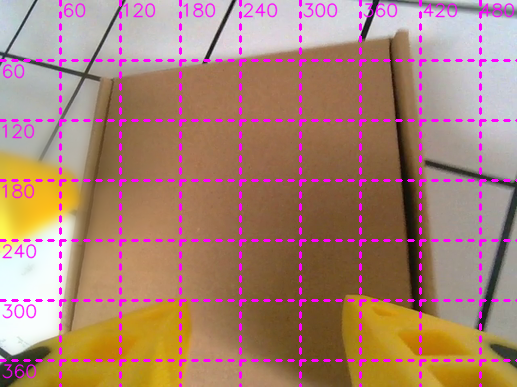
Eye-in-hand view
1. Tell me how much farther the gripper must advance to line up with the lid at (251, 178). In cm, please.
5.9
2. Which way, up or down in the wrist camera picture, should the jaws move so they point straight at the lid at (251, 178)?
up
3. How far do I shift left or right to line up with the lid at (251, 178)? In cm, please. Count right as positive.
-0.5
